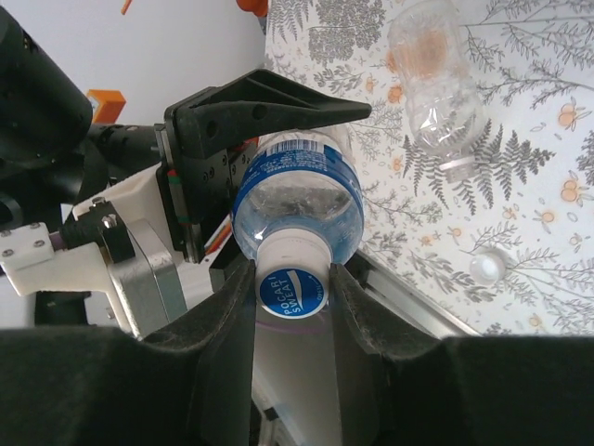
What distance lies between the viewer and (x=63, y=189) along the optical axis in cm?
22.0

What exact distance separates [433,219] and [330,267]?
300 mm

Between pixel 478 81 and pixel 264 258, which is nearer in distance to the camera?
pixel 264 258

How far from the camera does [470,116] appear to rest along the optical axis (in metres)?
0.350

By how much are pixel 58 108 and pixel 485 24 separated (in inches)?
13.61

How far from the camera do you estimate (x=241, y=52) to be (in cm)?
70.5

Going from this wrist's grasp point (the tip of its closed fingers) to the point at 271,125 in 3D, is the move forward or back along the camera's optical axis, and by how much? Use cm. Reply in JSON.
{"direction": "forward", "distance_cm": 4.6}

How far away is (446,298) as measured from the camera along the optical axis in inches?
15.89

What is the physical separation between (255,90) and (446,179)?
0.217 m

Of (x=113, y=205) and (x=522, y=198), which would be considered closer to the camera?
(x=113, y=205)

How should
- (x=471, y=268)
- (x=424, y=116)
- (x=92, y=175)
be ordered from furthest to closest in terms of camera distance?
(x=424, y=116) → (x=471, y=268) → (x=92, y=175)

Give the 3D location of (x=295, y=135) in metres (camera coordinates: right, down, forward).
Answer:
(-0.002, -0.046, 0.195)

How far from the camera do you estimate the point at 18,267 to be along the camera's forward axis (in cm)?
12.3

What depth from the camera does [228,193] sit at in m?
0.228

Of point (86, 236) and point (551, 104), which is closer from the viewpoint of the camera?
point (86, 236)

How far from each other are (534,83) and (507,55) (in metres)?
0.036

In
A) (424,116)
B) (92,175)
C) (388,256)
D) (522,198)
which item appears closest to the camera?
(92,175)

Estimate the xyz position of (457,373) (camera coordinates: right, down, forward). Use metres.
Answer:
(0.014, 0.013, 0.032)

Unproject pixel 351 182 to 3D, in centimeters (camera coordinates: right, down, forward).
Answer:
(2.4, -1.8, 16.9)

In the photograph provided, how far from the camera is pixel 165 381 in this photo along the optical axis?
0.103 ft

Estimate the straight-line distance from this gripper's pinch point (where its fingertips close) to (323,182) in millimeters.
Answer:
40

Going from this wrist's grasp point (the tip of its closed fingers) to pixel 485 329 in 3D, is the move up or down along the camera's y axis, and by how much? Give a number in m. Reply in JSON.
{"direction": "down", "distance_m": 0.090}

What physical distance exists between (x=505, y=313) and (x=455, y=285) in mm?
56

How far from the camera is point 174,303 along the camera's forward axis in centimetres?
15.4

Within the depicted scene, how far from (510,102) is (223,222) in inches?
10.67

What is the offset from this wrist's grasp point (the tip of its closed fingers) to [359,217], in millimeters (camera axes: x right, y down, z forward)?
(30, -21, 19)

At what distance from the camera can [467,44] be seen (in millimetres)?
343
